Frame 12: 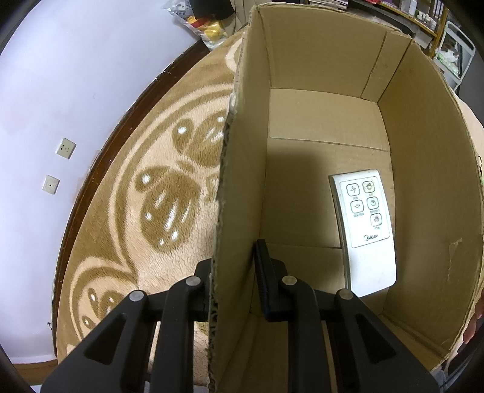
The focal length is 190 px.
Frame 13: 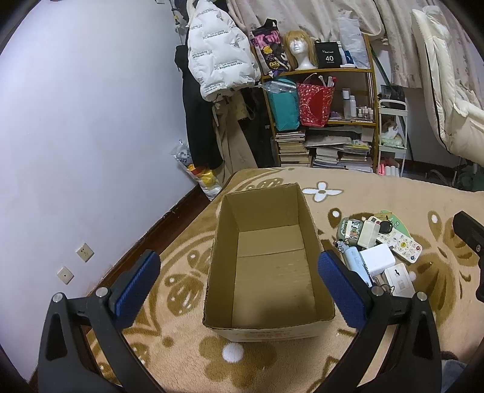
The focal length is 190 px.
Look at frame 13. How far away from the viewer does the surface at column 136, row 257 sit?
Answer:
approximately 1.055m
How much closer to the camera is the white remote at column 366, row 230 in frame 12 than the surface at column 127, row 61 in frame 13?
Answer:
0.656m
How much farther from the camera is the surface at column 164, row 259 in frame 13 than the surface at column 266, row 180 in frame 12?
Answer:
0.264m
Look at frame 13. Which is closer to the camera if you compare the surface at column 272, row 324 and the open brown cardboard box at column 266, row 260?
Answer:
the surface at column 272, row 324
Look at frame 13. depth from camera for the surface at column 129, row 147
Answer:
approximately 0.962m
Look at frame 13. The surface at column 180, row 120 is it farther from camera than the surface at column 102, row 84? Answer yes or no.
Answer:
yes
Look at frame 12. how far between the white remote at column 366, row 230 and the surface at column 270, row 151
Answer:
approximately 0.115m
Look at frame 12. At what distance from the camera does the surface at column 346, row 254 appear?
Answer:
approximately 0.134m
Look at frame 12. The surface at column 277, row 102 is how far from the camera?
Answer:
approximately 0.183m
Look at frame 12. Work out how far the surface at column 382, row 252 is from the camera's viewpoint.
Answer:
approximately 0.122m
